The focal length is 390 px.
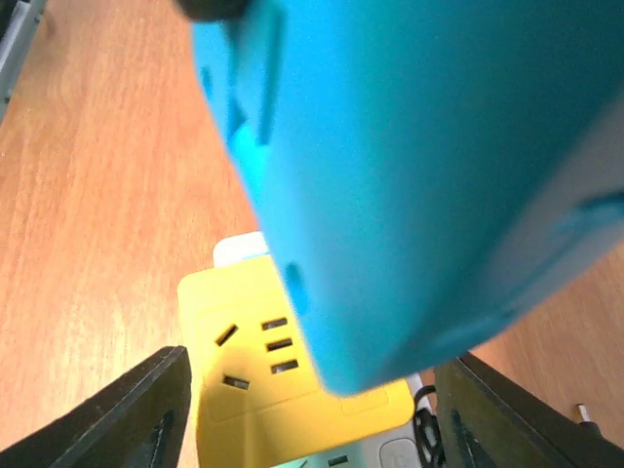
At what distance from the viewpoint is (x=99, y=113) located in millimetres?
280

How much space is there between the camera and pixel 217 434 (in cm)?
10.0

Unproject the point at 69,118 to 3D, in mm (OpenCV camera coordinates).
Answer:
(-176, -83, 278)

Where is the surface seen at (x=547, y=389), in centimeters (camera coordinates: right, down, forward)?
(11.5, 7.6, 18.3)

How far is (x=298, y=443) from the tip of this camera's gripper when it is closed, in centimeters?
2.1

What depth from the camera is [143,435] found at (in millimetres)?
71

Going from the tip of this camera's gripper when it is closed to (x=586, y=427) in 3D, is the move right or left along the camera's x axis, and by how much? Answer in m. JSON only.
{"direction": "right", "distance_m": 0.126}

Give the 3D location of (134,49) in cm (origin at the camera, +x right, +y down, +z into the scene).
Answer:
(-14.5, -15.0, 31.4)

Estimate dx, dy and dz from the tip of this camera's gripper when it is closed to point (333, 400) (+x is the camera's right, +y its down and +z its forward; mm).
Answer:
(6, 12, 7)

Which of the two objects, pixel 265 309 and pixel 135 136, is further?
pixel 135 136

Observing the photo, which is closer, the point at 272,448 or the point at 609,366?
the point at 272,448

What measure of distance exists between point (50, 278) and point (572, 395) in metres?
0.283

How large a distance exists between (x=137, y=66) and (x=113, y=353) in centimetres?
22.5

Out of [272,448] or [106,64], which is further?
[106,64]

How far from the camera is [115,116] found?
0.911 feet

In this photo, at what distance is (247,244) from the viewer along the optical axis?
19.2 centimetres

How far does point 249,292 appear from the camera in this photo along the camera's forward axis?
11.8cm

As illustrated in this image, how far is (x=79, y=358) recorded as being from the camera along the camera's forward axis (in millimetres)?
196

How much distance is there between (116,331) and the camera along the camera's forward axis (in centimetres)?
20.3

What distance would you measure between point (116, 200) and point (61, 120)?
91 mm

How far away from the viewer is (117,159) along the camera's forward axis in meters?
0.259

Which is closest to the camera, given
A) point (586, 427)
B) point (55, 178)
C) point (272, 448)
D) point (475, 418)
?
point (475, 418)

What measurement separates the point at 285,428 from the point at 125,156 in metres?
0.224

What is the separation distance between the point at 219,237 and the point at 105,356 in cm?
8.6

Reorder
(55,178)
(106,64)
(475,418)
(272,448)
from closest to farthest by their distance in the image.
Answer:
(475,418), (272,448), (55,178), (106,64)

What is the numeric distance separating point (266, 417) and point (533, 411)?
0.066 m

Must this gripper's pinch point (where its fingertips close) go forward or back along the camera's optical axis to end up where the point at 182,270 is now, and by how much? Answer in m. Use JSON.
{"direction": "forward", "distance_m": 0.123}
